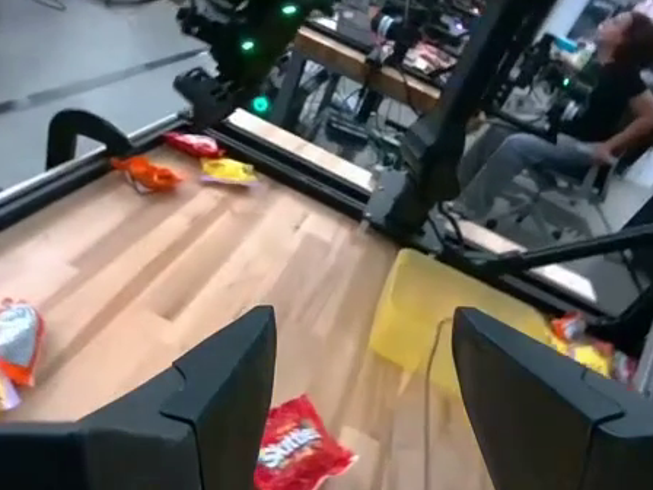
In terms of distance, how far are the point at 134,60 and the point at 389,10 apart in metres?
2.22

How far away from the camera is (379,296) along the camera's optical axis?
584mm

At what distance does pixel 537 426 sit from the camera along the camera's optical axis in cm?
7.2

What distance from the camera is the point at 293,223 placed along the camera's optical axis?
641mm

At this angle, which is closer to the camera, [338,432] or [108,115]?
[338,432]

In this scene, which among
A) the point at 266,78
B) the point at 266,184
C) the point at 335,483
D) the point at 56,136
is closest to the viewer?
the point at 335,483

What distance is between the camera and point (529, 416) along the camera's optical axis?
0.242ft

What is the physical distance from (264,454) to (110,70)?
3.15m

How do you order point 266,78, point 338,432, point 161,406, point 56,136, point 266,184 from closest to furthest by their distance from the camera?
point 161,406 → point 338,432 → point 266,78 → point 56,136 → point 266,184

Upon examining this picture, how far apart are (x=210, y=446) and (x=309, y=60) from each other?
178.2cm

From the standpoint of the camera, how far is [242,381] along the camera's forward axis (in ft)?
0.24

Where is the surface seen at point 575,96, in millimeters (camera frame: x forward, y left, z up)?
(1626, -859, 511)

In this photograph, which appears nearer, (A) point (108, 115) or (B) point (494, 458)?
(B) point (494, 458)

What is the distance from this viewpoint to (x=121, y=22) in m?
3.66

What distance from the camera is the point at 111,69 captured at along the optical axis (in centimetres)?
295.3

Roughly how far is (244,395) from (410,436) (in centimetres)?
39.7

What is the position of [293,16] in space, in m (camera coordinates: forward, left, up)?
(0.472, 0.033, 0.228)

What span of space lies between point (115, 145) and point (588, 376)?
1.992ft

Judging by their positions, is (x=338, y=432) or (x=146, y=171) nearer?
(x=338, y=432)

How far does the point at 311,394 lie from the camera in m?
0.43

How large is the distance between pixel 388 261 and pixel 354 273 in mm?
74

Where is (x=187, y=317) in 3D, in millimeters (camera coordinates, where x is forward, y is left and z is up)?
(445, 132, -68)

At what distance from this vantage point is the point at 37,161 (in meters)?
1.99
